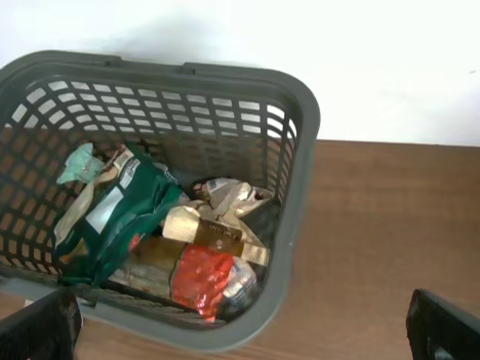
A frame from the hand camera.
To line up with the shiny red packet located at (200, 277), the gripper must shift left.
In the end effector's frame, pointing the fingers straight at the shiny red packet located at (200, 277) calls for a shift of 0.061 m left and 0.230 m down.
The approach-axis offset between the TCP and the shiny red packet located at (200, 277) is 0.284 m.
